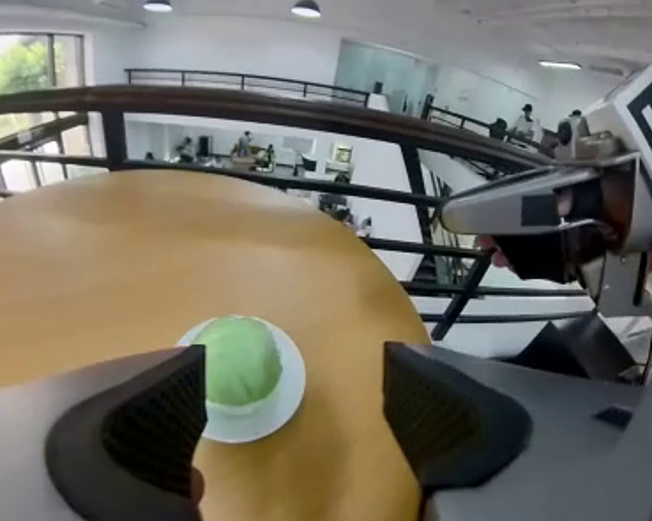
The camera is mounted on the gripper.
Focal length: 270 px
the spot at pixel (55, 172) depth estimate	3.10 m
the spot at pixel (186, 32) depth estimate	4.00 m
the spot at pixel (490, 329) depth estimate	1.22 m
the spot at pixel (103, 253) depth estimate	0.35 m
